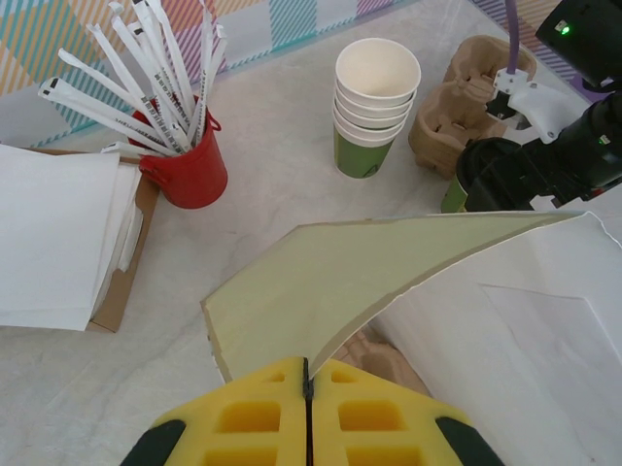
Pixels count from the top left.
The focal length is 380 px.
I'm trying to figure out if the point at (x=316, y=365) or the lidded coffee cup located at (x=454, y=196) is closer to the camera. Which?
The point at (x=316, y=365)
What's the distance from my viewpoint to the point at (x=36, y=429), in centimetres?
39.8 cm
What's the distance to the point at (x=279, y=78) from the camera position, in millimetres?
617 mm
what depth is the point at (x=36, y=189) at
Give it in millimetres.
452 mm
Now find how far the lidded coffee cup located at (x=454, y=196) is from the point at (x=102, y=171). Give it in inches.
16.7 in
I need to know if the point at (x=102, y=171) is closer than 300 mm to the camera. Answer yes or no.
No
